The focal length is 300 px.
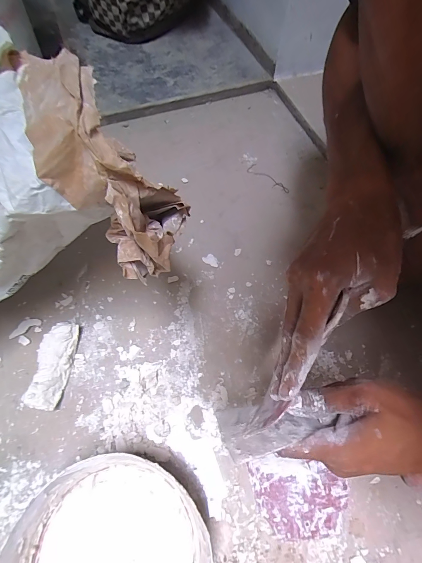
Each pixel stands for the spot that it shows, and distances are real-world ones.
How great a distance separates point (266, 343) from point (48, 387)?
28.4cm

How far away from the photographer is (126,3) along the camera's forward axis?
626 millimetres

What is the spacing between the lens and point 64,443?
357 mm

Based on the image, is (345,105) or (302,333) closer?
(302,333)

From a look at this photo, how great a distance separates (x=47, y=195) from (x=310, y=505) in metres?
0.398

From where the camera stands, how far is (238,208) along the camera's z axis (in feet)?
1.708

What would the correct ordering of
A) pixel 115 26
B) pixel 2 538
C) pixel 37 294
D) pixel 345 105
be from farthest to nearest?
pixel 115 26 > pixel 37 294 > pixel 2 538 > pixel 345 105

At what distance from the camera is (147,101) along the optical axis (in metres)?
0.600

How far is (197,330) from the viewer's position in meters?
0.421

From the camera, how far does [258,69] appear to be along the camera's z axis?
0.669 meters

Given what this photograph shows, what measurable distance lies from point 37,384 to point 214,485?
24.2 cm

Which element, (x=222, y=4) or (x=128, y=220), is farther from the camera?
(x=222, y=4)

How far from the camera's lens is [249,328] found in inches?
16.73

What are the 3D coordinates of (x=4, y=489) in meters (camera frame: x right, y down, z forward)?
(-0.232, 0.234, 0.337)

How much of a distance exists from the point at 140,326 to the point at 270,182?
0.345 meters

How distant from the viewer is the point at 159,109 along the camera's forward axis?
0.608 m

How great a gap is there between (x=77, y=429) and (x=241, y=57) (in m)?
0.804

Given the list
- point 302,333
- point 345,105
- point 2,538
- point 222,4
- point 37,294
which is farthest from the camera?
point 222,4

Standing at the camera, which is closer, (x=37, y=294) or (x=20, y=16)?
(x=37, y=294)

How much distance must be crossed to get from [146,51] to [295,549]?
3.025ft

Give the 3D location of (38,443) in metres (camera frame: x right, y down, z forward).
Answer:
(-0.206, 0.193, 0.357)

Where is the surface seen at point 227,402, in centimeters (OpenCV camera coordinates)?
(2.1, 15.3, 38.0)

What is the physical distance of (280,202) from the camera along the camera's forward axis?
20.98 inches
